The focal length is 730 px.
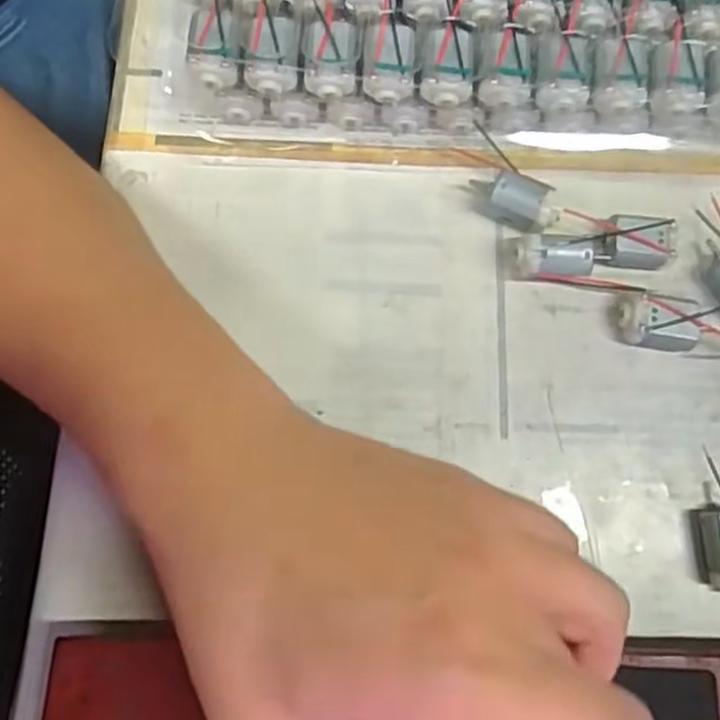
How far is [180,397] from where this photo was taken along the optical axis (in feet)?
0.69

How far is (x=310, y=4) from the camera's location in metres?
0.27

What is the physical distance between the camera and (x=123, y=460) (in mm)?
204

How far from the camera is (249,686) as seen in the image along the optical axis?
187 millimetres

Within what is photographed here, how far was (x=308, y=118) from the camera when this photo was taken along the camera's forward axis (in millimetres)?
284

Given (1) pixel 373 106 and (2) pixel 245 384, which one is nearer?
(2) pixel 245 384

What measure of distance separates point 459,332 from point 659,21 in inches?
5.67

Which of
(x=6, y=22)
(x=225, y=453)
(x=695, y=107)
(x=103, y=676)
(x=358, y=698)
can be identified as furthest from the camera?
(x=6, y=22)

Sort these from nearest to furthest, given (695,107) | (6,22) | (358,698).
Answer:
1. (358,698)
2. (695,107)
3. (6,22)

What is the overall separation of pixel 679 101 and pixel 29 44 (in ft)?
1.21

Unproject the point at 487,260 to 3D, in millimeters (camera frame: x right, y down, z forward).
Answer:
(50, -40, 285)

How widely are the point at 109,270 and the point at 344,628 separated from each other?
129mm

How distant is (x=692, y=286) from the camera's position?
0.29 meters

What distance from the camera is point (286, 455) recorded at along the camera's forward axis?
20.9cm

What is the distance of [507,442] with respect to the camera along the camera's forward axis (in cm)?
27.5

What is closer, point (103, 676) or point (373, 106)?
point (103, 676)

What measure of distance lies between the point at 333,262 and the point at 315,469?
0.328ft

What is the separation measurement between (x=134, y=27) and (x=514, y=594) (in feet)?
0.86

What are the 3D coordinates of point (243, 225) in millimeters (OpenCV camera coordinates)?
(-46, -53, 285)

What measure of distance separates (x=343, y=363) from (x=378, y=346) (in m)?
0.01

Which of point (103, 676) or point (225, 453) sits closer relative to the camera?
point (225, 453)

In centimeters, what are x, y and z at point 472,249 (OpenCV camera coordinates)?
(4.5, -4.5, 28.6)

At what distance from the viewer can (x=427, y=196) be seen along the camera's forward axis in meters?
0.29
